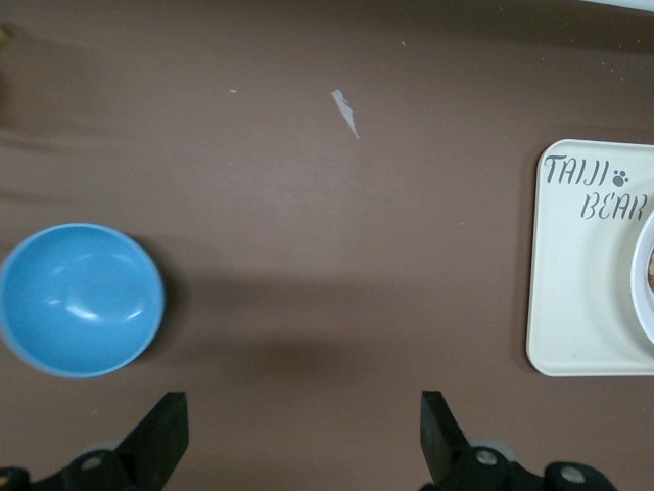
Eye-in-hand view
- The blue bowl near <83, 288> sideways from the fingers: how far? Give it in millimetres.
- About 227 mm left, I think.
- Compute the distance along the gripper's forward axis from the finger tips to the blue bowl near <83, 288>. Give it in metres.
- I'd say 0.214 m.
